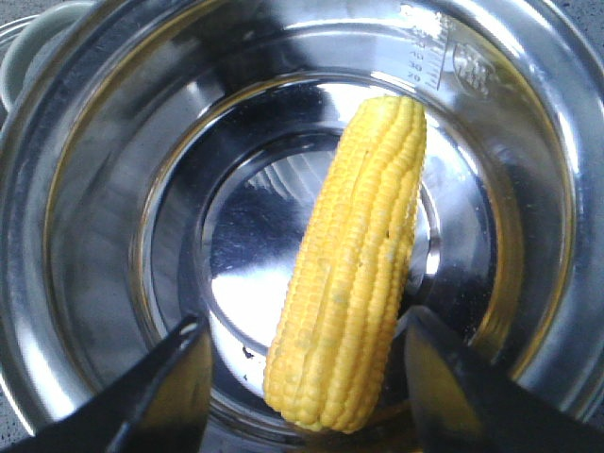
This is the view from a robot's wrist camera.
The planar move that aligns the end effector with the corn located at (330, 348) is 1.0 cm to the right and 4.1 cm down.
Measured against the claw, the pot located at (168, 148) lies left.
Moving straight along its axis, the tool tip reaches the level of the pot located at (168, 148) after 15.1 cm.
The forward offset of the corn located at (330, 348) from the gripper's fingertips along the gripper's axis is 5.3 cm.
